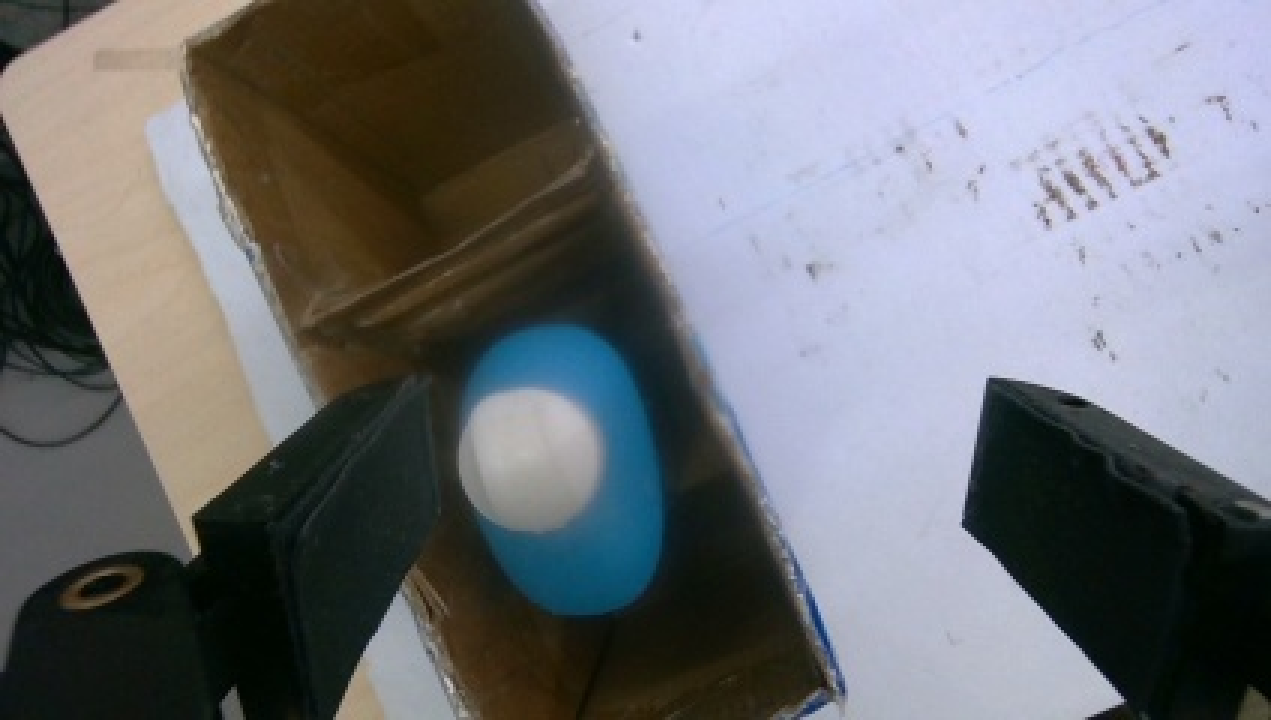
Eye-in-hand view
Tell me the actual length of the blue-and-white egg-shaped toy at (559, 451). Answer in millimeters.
81 millimeters
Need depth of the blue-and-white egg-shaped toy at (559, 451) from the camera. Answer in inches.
5.6 inches
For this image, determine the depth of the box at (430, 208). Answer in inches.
13.6 inches
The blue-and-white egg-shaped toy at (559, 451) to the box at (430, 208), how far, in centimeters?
24.4 centimeters
